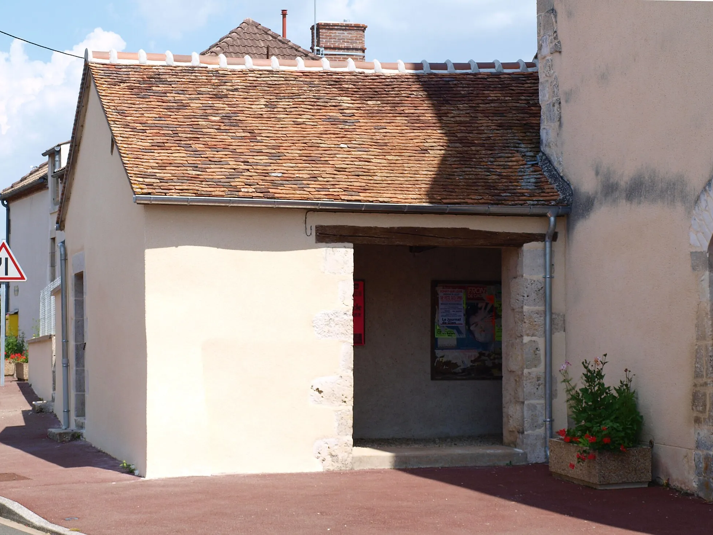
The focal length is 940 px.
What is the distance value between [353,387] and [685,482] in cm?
460

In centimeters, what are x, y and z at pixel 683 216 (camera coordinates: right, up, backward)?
(264, 42, -763)

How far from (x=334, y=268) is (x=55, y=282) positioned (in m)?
7.18

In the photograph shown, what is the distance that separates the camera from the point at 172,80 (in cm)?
1044

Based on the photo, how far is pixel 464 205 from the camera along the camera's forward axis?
9.05 metres

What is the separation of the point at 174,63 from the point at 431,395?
4.96 m

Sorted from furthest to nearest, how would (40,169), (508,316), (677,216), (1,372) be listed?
(40,169) → (1,372) → (508,316) → (677,216)

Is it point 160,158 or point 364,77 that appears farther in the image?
point 364,77

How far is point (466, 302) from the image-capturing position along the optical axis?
1151 cm

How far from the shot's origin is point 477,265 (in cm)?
1157

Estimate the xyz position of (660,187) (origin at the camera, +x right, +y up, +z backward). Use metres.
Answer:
(2.56, 0.67, -7.97)

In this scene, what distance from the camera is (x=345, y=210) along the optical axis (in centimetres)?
894

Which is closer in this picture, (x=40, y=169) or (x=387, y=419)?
(x=387, y=419)

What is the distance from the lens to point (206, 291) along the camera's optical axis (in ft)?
28.6

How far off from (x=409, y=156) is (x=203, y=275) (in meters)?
2.52

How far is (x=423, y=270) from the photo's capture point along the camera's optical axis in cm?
1151

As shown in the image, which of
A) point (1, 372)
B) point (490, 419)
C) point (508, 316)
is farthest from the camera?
point (1, 372)

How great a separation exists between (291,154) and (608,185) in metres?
3.09

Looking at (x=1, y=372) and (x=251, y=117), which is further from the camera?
(x=1, y=372)

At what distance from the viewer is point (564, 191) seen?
9439 mm

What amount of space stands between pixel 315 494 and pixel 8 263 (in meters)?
9.10

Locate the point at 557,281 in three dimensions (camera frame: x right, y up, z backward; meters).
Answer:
(2.02, -0.14, -9.49)

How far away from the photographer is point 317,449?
8842 millimetres
